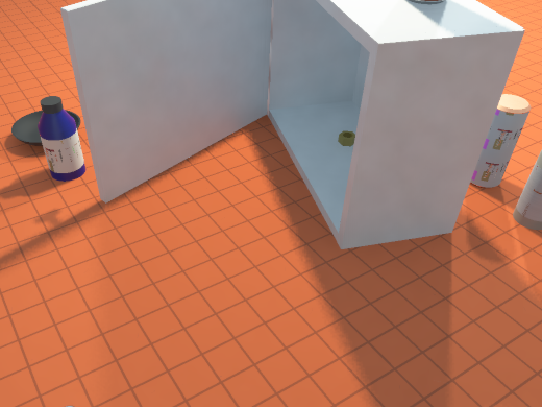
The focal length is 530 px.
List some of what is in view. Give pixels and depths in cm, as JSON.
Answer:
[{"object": "can", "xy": [500, 141], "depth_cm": 78.5}, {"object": "bottle", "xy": [60, 141], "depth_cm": 76.7}]

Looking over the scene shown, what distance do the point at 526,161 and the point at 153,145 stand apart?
0.609m

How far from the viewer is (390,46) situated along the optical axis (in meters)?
0.548

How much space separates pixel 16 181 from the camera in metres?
0.804

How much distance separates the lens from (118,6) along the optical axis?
649mm

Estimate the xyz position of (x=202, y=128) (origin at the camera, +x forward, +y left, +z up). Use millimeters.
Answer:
(869, 114, 122)

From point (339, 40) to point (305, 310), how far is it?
52.2 centimetres

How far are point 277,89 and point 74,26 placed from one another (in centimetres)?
42.6

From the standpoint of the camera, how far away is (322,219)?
0.762 meters

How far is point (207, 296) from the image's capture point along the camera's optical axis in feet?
2.078

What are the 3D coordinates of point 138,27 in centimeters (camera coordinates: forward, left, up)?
(68.5, 17.3, 22.6)

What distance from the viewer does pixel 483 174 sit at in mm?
823

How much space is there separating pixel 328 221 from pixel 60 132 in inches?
16.17

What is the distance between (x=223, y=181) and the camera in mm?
827

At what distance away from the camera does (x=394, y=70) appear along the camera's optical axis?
0.567 metres
